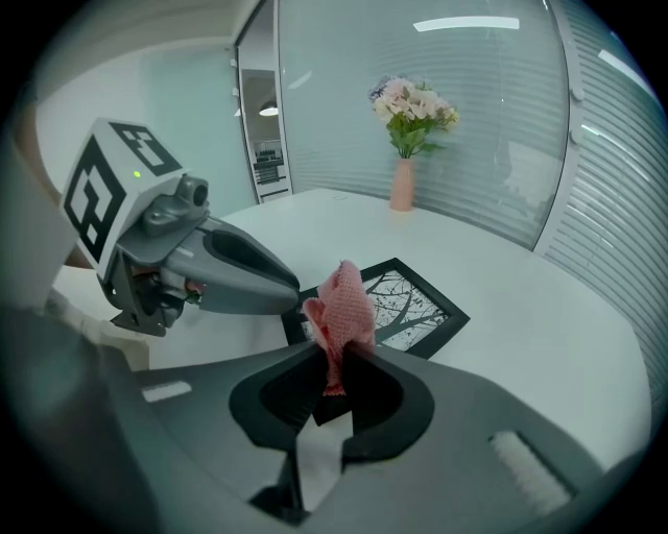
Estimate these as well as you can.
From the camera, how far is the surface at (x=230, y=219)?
41.2 cm

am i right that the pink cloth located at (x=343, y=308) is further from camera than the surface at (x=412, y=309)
nope

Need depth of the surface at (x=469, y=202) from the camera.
30.3 cm

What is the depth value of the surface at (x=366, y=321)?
9.9 cm

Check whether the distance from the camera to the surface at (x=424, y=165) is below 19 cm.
nope

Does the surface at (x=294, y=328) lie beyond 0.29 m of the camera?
nope

